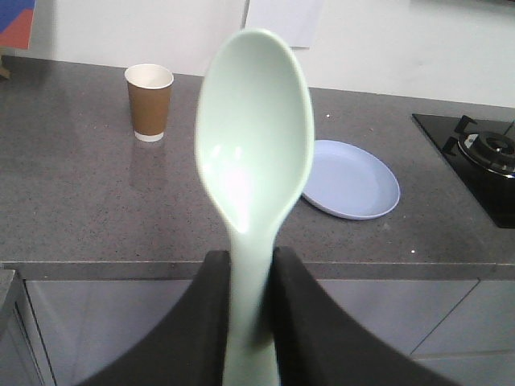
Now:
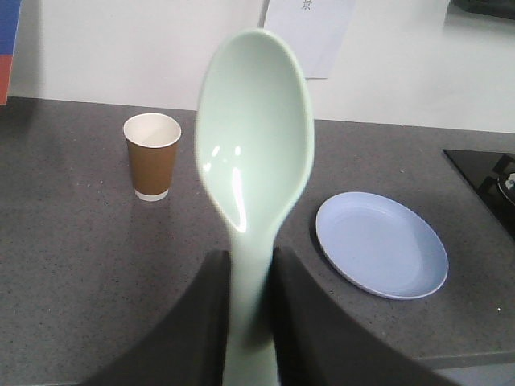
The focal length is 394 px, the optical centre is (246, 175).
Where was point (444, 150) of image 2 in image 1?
[413, 115]
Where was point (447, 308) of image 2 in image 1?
[397, 229]
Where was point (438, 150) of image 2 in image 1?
[407, 115]
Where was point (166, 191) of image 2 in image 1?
[161, 133]
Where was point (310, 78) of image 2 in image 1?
[292, 46]
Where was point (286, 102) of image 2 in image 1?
moved
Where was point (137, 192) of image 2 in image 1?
[136, 133]
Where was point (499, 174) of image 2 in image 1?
[460, 134]
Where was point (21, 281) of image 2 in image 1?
[39, 192]
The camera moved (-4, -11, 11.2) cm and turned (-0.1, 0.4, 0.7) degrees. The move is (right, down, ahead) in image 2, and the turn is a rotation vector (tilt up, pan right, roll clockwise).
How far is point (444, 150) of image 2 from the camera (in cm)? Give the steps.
In image 1: (413, 115)
Lens distortion: small
Without the rotation = (413, 115) rotated by (0.1, -0.4, -0.7) degrees = (409, 112)
Shift in y = 112 - 150 = -38 px
Pixels from centre = 112 - 175 = -63 px
Depth = (focal length × move down - pixels from centre × move ahead) / shift = (394 × (-11) - (-63) × 11.2) / (-38) = (-4334 - (-705.6)) / (-38) = -3628.4 / (-38) = 95.5 cm
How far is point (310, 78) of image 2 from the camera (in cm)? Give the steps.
In image 1: (292, 46)
Lens distortion: small
Without the rotation = (292, 46) rotated by (0.1, -0.4, -0.7) degrees = (288, 45)
Shift in y = 45 - 78 = -33 px
Pixels from centre = 45 - 175 = -130 px
Depth = (focal length × move down - pixels from centre × move ahead) / shift = (394 × (-11) - (-130) × 11.2) / (-33) = (-4334 - (-1456)) / (-33) = -2878 / (-33) = 87.2 cm
